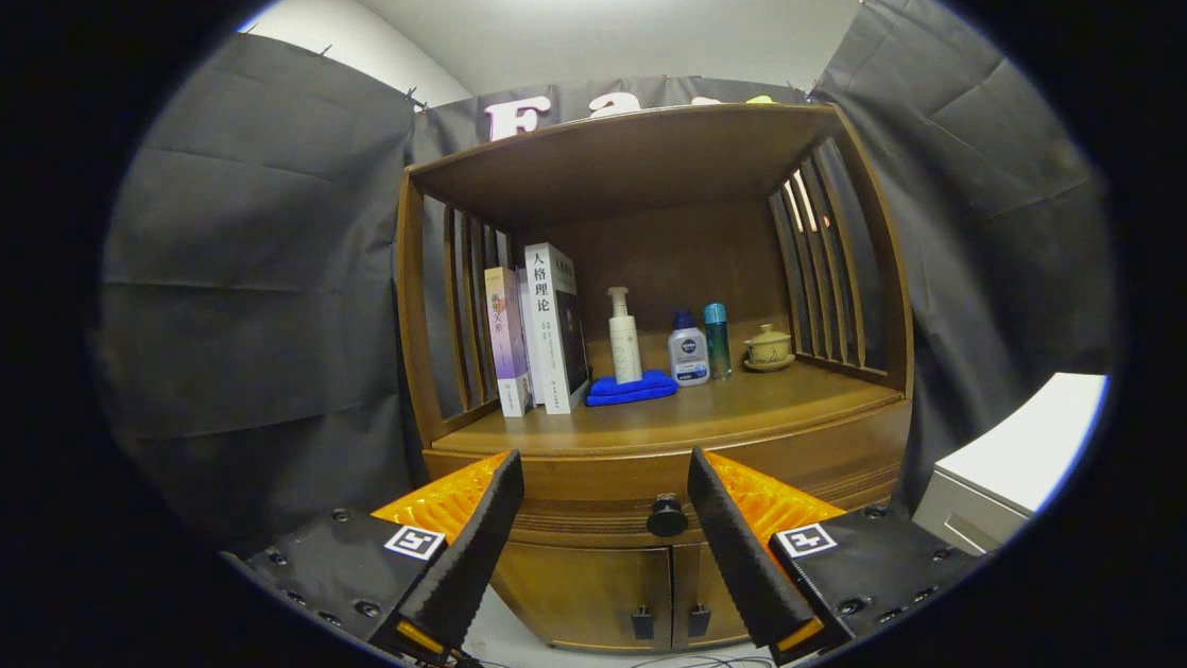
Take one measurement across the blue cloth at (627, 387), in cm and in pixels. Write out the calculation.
Real span ≈ 12.6 cm
Endpoints: (589, 393), (675, 381)
Apparent span = √((675 − 589)² + (393 − 381)²) = 87 px
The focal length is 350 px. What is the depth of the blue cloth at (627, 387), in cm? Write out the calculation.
Distance from the camera = focal length × real span ÷ apparent span = 350 × 12.6 ÷ 87 = 50.7 cm
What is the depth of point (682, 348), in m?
0.53
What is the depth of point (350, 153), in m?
0.77
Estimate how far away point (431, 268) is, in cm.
86.6
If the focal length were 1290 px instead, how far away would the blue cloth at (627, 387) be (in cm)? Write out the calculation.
Distance from the camera = focal length × real span ÷ apparent span = 1290 × 12.6 ÷ 87 = 186.8 cm
